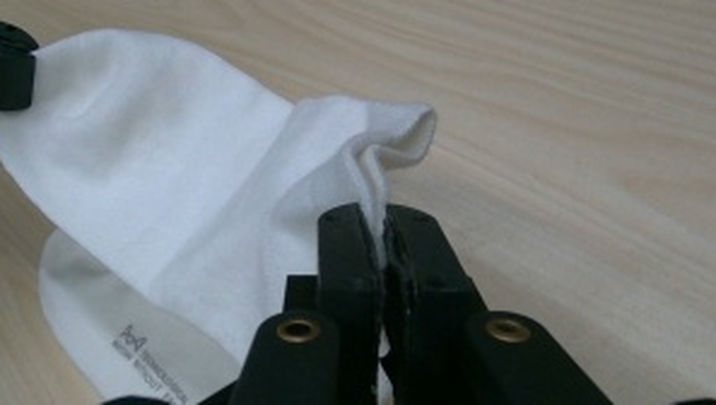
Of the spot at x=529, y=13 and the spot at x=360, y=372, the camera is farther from the spot at x=529, y=13.
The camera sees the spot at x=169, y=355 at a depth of 191 mm.
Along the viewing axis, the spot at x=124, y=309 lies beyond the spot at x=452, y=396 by 130 mm.
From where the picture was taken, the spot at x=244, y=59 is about 269 mm away.
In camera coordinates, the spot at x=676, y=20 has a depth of 223 mm.
